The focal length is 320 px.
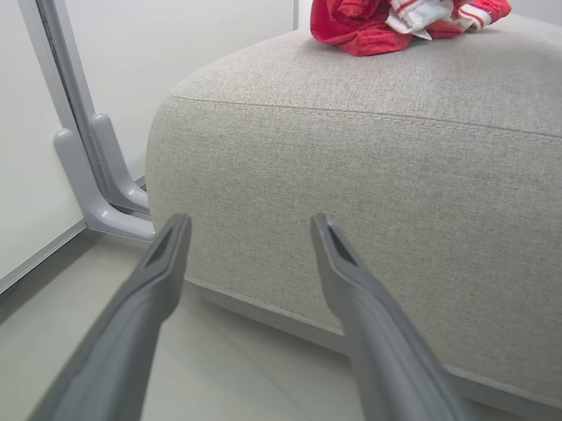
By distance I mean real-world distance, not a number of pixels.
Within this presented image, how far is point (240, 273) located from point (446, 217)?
0.202 m

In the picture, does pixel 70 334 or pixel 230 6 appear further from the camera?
pixel 230 6

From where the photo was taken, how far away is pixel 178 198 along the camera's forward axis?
318mm

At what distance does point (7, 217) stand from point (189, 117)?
0.349 m

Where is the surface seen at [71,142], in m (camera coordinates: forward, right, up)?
(0.485, -0.343, 0.112)

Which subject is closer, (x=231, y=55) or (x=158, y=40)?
(x=231, y=55)

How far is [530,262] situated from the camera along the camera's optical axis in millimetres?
215

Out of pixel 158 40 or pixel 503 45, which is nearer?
pixel 503 45

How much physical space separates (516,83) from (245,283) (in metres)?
0.291

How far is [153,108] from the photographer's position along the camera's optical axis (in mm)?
658

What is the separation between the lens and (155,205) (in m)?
0.352

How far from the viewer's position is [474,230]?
219mm

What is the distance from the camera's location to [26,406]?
1.195 ft

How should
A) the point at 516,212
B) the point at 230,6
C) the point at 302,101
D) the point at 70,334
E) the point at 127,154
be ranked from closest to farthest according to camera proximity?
the point at 516,212, the point at 302,101, the point at 70,334, the point at 127,154, the point at 230,6

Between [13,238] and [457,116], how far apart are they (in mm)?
569

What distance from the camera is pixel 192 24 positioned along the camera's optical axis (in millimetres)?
713

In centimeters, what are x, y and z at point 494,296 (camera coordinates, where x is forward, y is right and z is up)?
(23.5, 15.4, -6.2)

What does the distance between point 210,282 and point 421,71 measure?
299 mm

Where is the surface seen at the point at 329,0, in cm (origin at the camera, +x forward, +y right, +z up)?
(26.5, 4.2, 18.2)

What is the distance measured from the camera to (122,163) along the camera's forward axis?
0.596 metres

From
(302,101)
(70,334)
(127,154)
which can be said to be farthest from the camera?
(127,154)

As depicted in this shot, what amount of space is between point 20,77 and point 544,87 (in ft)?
1.902

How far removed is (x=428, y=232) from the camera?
0.231 metres
